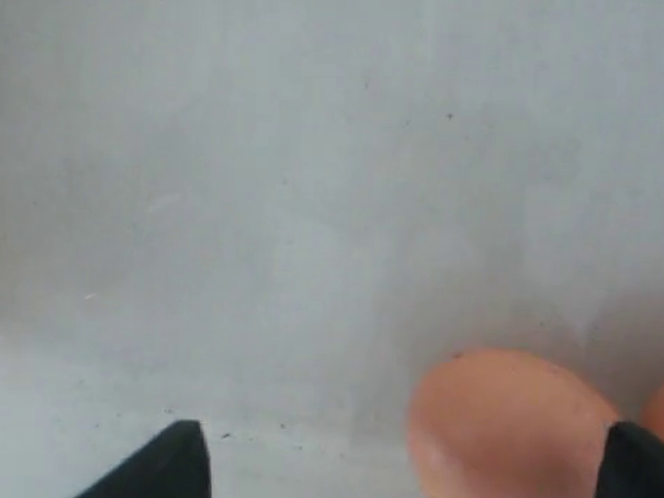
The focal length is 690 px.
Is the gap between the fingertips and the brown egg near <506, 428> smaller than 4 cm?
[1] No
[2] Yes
[2]
